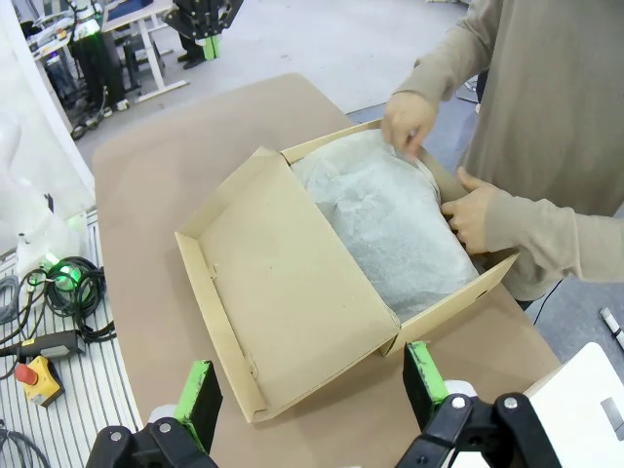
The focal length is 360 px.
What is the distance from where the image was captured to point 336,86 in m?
2.17

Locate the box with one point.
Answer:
(284, 283)

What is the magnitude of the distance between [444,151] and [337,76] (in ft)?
3.18

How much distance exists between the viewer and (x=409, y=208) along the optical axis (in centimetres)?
43.5

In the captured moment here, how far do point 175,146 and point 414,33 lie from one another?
8.661 ft

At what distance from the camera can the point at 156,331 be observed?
526 mm

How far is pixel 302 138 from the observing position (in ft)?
2.34

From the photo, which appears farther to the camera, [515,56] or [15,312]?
[15,312]

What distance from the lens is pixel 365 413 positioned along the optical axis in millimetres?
412

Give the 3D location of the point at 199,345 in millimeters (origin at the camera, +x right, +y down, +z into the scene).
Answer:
(-161, 151, 503)

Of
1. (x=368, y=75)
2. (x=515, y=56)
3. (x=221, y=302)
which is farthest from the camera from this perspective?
(x=368, y=75)

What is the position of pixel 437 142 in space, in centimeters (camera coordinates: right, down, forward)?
(70.4, -55.2, 178.0)

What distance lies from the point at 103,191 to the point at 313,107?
0.54 m

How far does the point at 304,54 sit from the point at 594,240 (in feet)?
8.79

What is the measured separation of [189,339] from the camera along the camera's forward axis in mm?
511

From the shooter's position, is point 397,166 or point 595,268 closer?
point 595,268

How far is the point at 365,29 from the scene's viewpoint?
2.66 metres

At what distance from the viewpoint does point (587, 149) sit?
1.035ft

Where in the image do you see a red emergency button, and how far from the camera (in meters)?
[39,374], 0.512 meters
